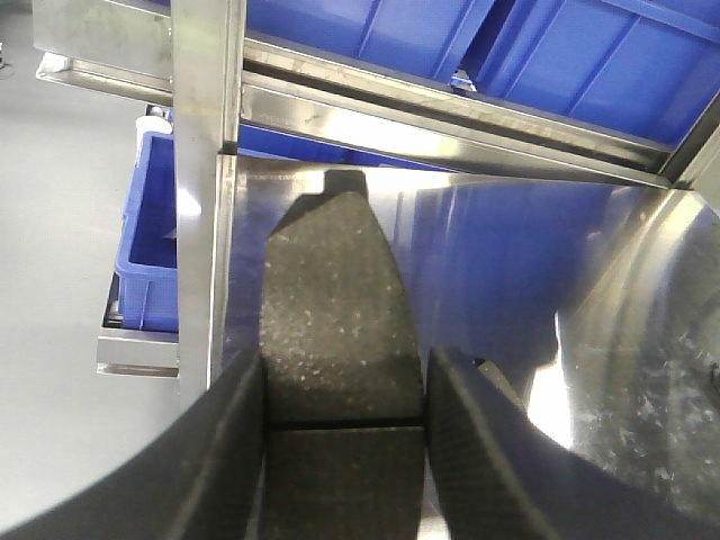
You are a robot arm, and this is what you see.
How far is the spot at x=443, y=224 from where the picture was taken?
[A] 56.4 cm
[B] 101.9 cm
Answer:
A
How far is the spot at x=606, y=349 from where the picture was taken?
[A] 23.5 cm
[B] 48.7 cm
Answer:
B
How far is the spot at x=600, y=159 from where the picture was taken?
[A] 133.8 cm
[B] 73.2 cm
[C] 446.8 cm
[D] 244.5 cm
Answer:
B
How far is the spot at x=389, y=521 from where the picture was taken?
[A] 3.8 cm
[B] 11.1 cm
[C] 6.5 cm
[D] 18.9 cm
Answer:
B
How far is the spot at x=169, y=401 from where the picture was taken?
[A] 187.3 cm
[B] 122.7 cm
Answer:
B
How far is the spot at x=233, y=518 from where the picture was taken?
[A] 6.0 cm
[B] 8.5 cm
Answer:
B
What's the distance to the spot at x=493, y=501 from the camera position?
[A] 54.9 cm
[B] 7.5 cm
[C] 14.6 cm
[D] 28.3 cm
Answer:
B
